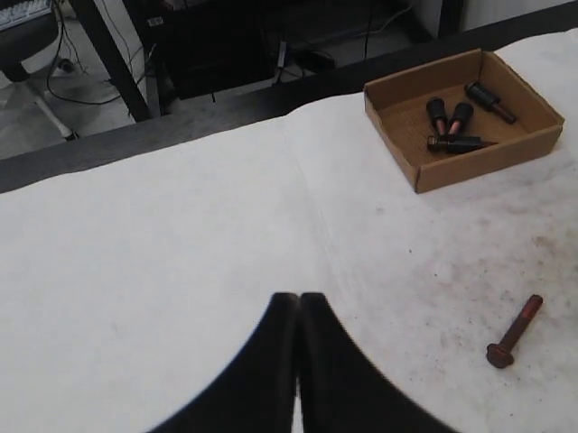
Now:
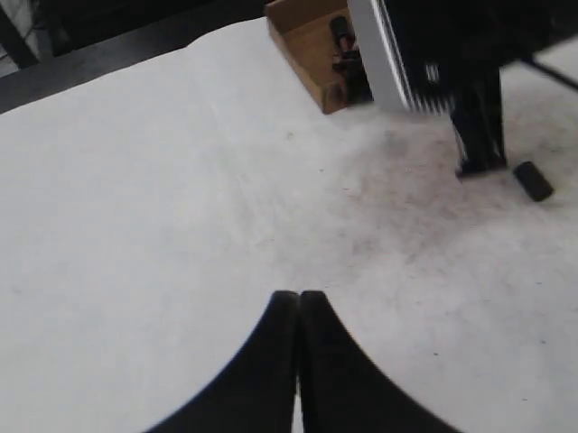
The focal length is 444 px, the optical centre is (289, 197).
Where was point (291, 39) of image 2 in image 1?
[386, 116]
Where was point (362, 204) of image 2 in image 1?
[453, 293]
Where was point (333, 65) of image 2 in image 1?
[428, 146]
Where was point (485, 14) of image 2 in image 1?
moved
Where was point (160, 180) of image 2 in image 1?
[250, 241]
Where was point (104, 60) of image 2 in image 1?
[210, 121]
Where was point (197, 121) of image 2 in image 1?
[290, 187]
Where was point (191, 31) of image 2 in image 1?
[292, 100]
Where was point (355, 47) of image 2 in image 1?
[452, 131]
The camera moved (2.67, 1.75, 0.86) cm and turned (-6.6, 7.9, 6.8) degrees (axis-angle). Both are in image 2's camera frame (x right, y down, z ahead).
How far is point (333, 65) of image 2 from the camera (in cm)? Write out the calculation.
In image 1: (428, 146)
Lens distortion: small
Corrected for the turn = (428, 146) rotated by (6.6, -7.9, -6.8) degrees = (356, 83)
Disparity in x = 356 − 333 = 23 px
Pixels from centre = 356 − 289 = 67 px
Depth = (focal length × move right − pixels from centre × move ahead) ÷ disparity = (444 × 2.67 − 67 × 0.86) ÷ 23 = (1185.48 − 57.62) ÷ 23 = 1127.86 ÷ 23 = 49.0 cm
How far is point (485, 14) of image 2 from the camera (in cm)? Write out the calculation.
In image 1: it moved, so can't triangulate
Depth ≈ 20.6 cm
